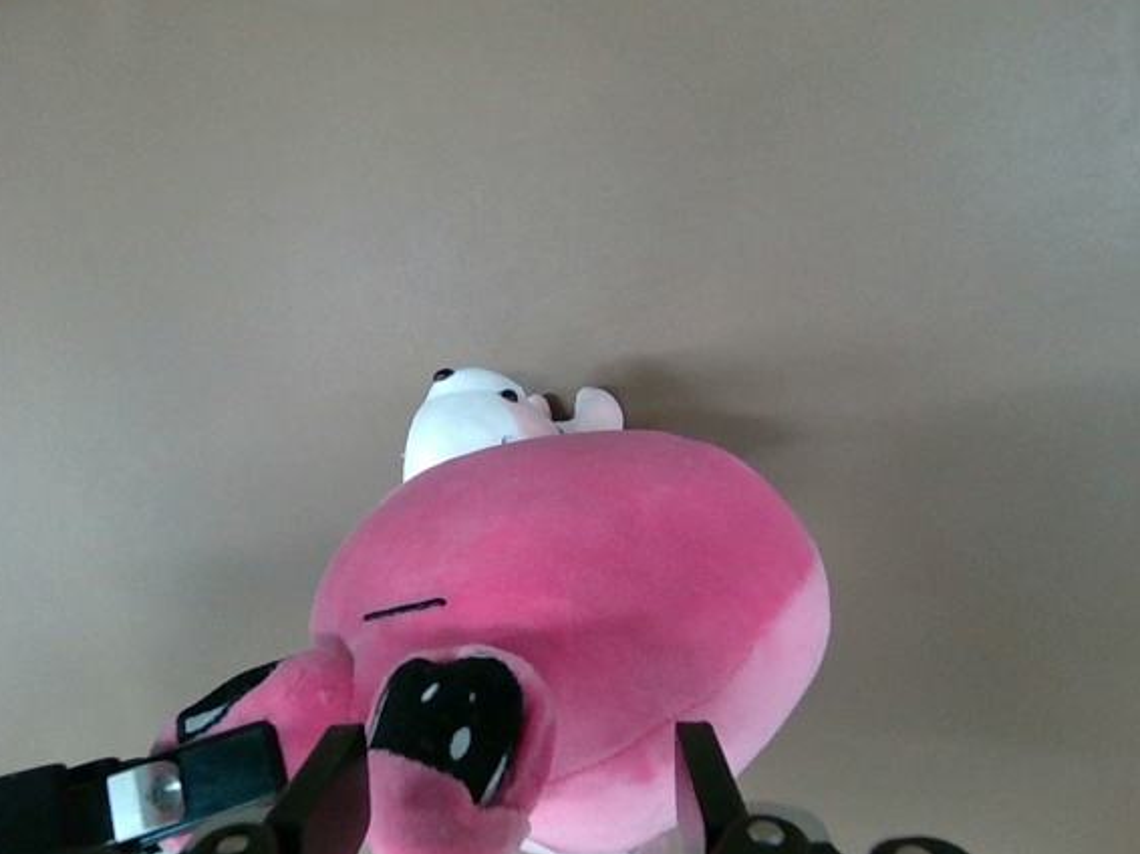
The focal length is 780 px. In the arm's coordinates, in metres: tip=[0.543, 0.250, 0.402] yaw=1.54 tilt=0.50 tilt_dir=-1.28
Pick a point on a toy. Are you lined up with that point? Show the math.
Toy: at (554, 597)
Spot straight below the gripper: (519, 754)
Gap right in the image: about -0.012 m, ignoring height (the point only appears right of the landing spot because of the viewpoint)
Gap up in the image: about 0.018 m
Image right, in the arm's axes = (cos(yaw), sin(yaw)) = (cos(1.54), sin(1.54)) = (0.031, 1.000)
Image up, in the arm's axes = (-sin(yaw), cos(yaw)) = (-1.000, 0.031)
Move = gap right * image right + gap up * image up = -0.012 * (0.031, 1.000) + 0.018 * (-1.000, 0.031) = (-0.018, -0.011) m
Goal = tip + move = (0.543, 0.250) + (-0.018, -0.011) = (0.525, 0.239) m
Length of the move = sqrt((-0.018)^2 + (-0.011)^2) = 0.021 m
Lined up (within 0.02 m)? 0.021 >= 0.02, so no
